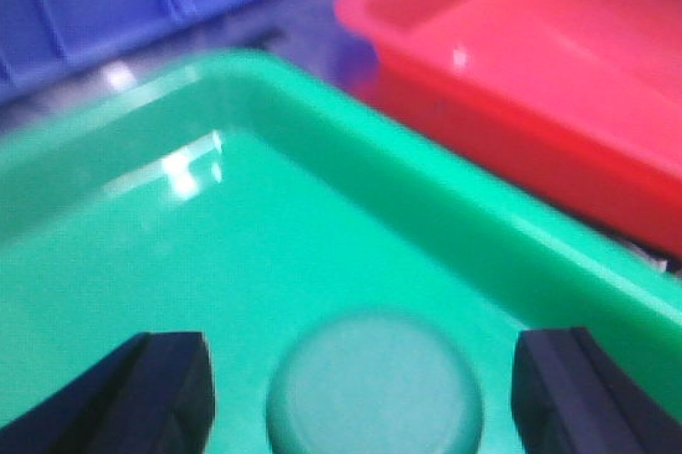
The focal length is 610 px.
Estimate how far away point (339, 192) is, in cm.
26.1
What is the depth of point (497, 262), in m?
0.21
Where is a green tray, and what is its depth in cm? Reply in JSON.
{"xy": [127, 256], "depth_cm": 24.6}
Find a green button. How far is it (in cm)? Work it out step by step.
Location: (374, 411)
Opposite edges: (266, 426), (482, 426)
Apparent size = 482 - 266 = 216 px
Real size: about 3.9 cm
Distance from the camera = focal length * real size / apparent size = 610 * 3.9 / 216 = 11.0 cm
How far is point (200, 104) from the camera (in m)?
0.29
